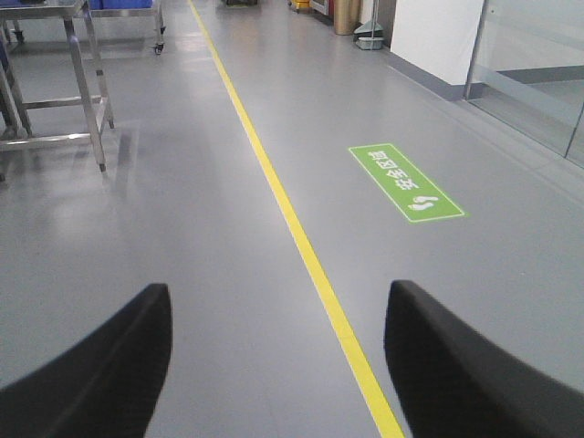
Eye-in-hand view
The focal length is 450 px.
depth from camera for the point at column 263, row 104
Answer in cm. 308.6 centimeters.
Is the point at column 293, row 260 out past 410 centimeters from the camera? No.
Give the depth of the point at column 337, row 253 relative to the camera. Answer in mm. 1710 millimeters.
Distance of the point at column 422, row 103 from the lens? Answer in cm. 314.5 centimeters.
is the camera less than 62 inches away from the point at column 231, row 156 No.
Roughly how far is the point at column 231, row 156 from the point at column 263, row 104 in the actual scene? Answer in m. 0.808 meters.
